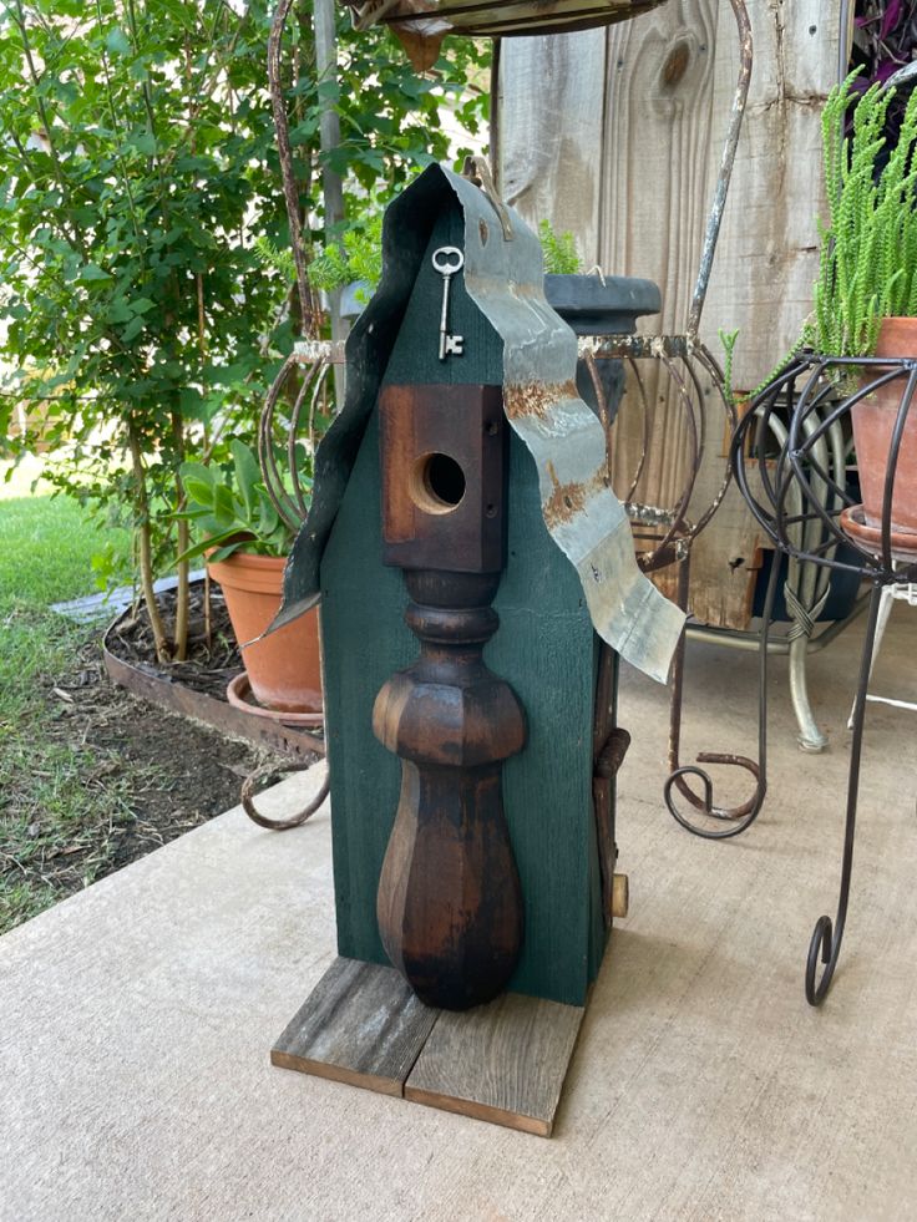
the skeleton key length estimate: 6.7 cm
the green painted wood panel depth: 93.6 cm
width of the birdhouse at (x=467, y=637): 25.3 cm
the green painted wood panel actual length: 51.4 cm
